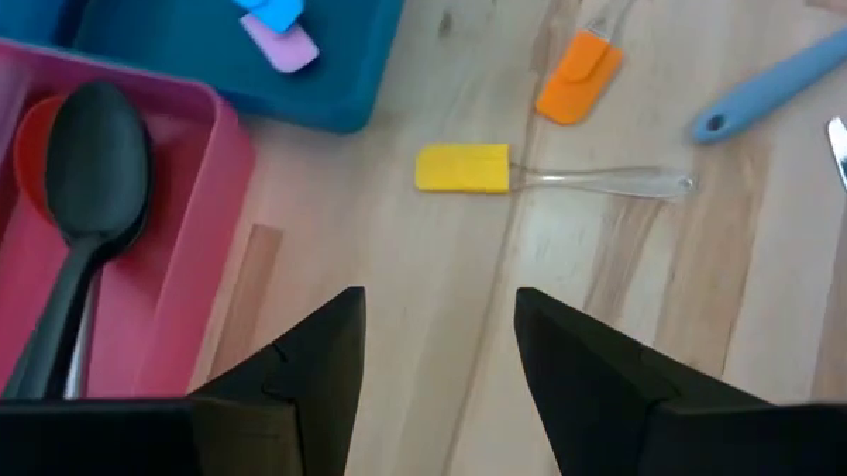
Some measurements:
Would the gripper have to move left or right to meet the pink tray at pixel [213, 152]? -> left
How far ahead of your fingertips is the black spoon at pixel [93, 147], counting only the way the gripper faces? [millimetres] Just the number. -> 189
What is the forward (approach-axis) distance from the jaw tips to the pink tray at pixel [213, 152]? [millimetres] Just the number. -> 156
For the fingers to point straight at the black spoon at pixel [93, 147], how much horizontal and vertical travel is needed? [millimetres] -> 205 to the left, 5 up
